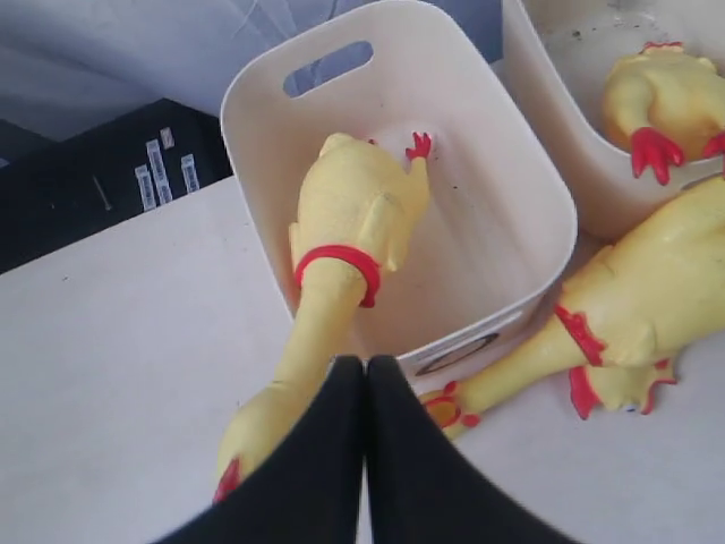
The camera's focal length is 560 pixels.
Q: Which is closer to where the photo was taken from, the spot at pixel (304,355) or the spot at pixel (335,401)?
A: spot at pixel (335,401)
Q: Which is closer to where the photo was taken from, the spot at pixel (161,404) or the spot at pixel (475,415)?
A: spot at pixel (475,415)
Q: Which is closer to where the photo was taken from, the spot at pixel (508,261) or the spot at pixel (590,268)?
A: spot at pixel (590,268)
